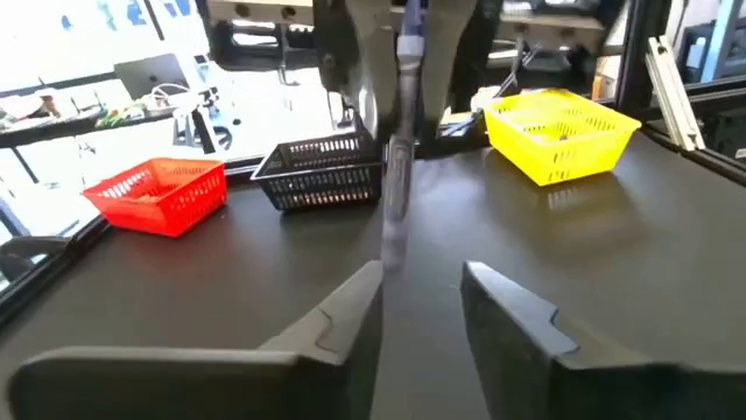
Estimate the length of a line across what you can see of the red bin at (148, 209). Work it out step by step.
True size ≈ 16.4 cm
Edge pixels: (88, 198), (225, 198)
Size in the image = 225 - 88 = 137 px
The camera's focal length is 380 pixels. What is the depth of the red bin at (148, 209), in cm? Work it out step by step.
Distance = focal length * true size / size in the image = 380 * 16.4 / 137 = 45.5 cm
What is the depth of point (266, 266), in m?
0.364
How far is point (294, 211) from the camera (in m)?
0.453
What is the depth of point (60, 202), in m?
2.962
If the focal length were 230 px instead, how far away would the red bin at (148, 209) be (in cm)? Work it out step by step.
Distance = focal length * true size / size in the image = 230 * 16.4 / 137 = 27.5 cm
